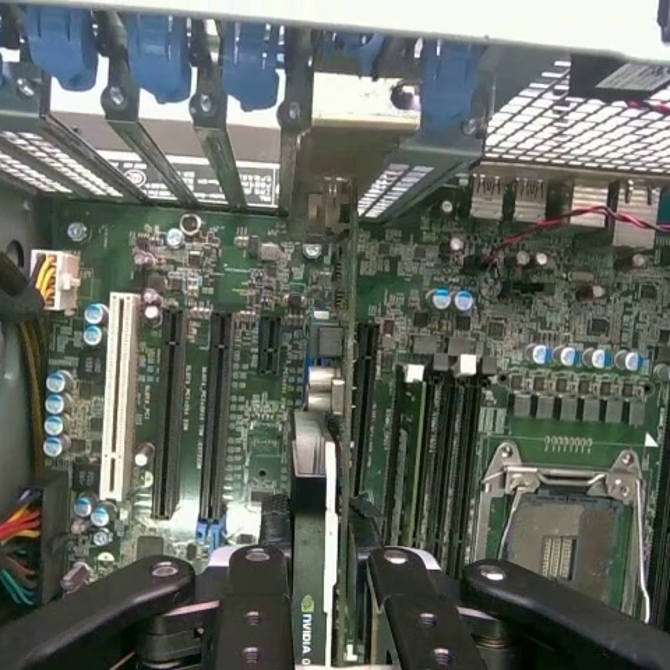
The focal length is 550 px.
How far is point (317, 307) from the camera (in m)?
0.238
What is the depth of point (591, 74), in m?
0.102
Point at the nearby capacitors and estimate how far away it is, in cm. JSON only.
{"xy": [53, 404], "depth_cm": 22.9}
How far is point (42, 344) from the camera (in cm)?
23.0
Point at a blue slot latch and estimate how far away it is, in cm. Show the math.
Position in the image: (144, 42)
Edges: (129, 60), (188, 56)
Apparent size = √((188 − 129)² + (60 − 56)²) = 59 px
Actual size ≈ 1.2 cm
Distance from the camera = focal length × actual size / apparent size = 550 × 1.2 / 59 = 11.2 cm
